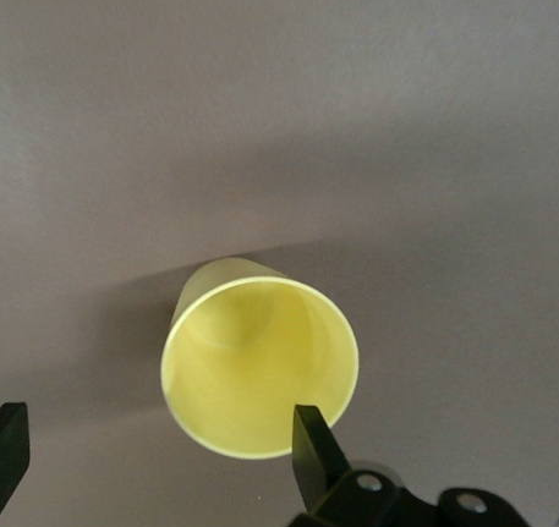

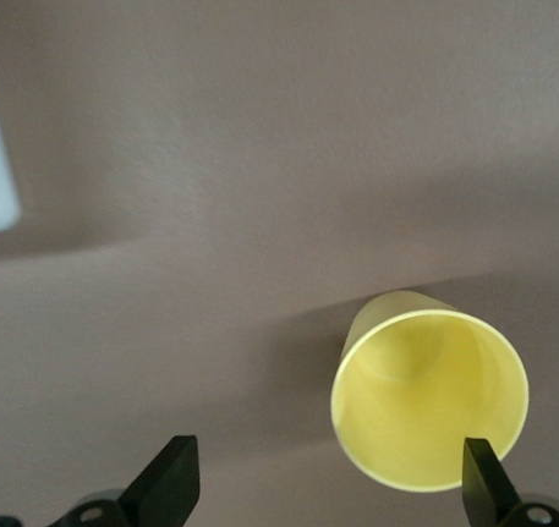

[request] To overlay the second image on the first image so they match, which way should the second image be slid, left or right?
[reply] left
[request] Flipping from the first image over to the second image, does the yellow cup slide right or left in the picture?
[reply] right
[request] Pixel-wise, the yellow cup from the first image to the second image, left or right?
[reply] right
